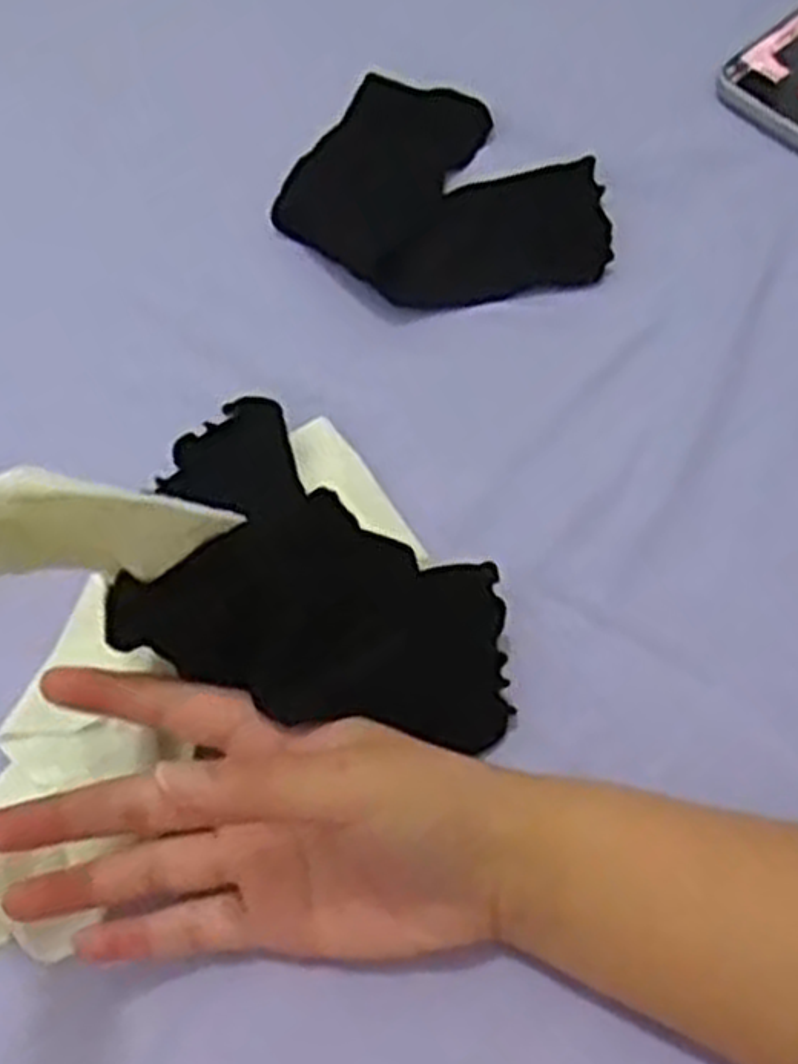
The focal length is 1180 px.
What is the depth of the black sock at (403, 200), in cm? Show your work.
Endpoints: (315, 143), (596, 283)
Actual size ≈ 13.5 cm
Size in pixels = √((596 - 315)² + (283 - 143)²) = 314 px
Depth = focal length × actual size / size in pixels = 1180 × 13.5 / 314 = 50.7 cm
